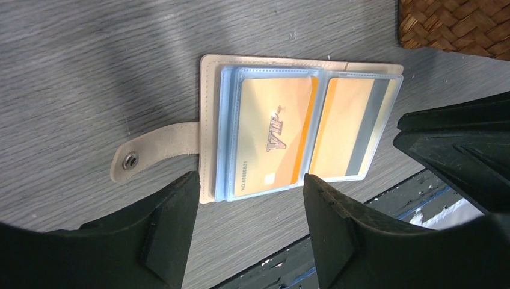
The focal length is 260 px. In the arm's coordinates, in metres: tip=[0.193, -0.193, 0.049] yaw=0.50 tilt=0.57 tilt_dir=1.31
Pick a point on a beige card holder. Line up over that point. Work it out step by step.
Beige card holder: at (190, 138)
Where the gripper would land: (233, 155)
Offset right in the image ≈ -0.025 m
Offset up in the image ≈ 0.013 m
Image right, in the arm's axes = (cos(yaw), sin(yaw)) = (cos(0.50), sin(0.50)) = (0.878, 0.479)
Image up, in the arm's axes = (-sin(yaw), cos(yaw)) = (-0.479, 0.878)
Move = offset right · image right + offset up · image up = -0.025 · (0.878, 0.479) + 0.013 · (-0.479, 0.878) = (-0.028, -0.001) m
Target = tip + move = (0.193, -0.193) + (-0.028, -0.001) = (0.165, -0.194) m
Distance to move = √((-0.028)² + (-0.001)²) = 0.028 m
Lined up before moving (within 0.02 m)? 0.028 ≥ 0.02, so no
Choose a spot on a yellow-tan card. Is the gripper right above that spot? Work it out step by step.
Yellow-tan card: at (276, 99)
Where the gripper would land: (233, 155)
Offset right in the image ≈ 0.029 m
Offset up in the image ≈ 0.035 m
Image right, in the arm's axes = (cos(yaw), sin(yaw)) = (cos(0.50), sin(0.50)) = (0.878, 0.479)
Image up, in the arm's axes = (-sin(yaw), cos(yaw)) = (-0.479, 0.878)
Move = offset right · image right + offset up · image up = 0.029 · (0.878, 0.479) + 0.035 · (-0.479, 0.878) = (0.009, 0.045) m
Target = tip + move = (0.193, -0.193) + (0.009, 0.045) = (0.202, -0.148) m
Distance to move = √(0.009² + 0.045²) = 0.046 m
Lined up (within 0.02 m)? 0.046 ≥ 0.02, so no
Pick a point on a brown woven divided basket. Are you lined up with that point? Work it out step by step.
Brown woven divided basket: at (462, 26)
Where the gripper would land: (233, 155)
Offset right in the image ≈ 0.130 m
Offset up in the image ≈ 0.078 m
Image right, in the arm's axes = (cos(yaw), sin(yaw)) = (cos(0.50), sin(0.50)) = (0.878, 0.479)
Image up, in the arm's axes = (-sin(yaw), cos(yaw)) = (-0.479, 0.878)
Move = offset right · image right + offset up · image up = 0.130 · (0.878, 0.479) + 0.078 · (-0.479, 0.878) = (0.077, 0.131) m
Target = tip + move = (0.193, -0.193) + (0.077, 0.131) = (0.270, -0.062) m
Distance to move = √(0.077² + 0.131²) = 0.152 m
Lined up (within 0.02 m)? 0.152 ≥ 0.02, so no
